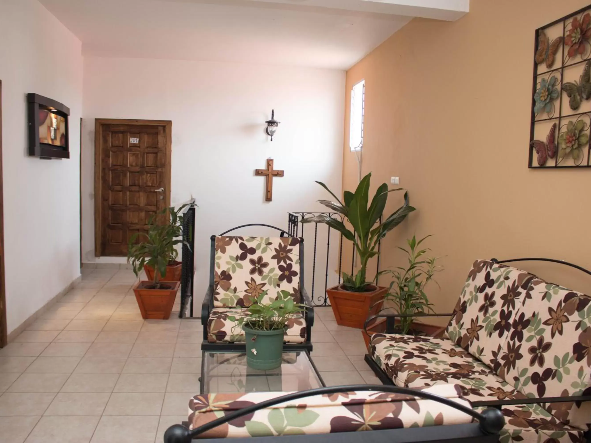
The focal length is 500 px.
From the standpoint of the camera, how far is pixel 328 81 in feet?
23.7

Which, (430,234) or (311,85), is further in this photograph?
(311,85)

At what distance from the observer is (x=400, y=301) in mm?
3724

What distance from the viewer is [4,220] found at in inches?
148

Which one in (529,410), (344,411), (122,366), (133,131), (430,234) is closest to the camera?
(344,411)

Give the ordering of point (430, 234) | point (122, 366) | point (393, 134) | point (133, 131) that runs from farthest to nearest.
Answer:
point (133, 131) → point (393, 134) → point (430, 234) → point (122, 366)

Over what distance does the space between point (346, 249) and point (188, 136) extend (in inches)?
109

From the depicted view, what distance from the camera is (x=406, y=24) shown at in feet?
16.1

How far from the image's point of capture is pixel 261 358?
245cm

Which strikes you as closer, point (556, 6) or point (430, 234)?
point (556, 6)

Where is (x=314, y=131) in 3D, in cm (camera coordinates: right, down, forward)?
(28, -131, 724)

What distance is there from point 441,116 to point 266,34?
229cm

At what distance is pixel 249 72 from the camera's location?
7.01m

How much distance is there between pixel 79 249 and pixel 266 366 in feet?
14.8

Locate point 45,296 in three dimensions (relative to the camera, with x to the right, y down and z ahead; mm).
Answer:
(-2410, 725, 4760)

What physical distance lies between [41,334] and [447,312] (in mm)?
3343

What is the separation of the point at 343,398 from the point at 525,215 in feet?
7.20

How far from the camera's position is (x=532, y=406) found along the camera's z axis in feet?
6.97

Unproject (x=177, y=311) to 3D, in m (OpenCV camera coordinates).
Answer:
(-1.20, 0.92, 5.05)

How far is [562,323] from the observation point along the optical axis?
216 centimetres

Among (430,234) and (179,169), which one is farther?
(179,169)

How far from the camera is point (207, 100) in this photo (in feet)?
22.9

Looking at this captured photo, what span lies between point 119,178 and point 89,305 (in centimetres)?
250
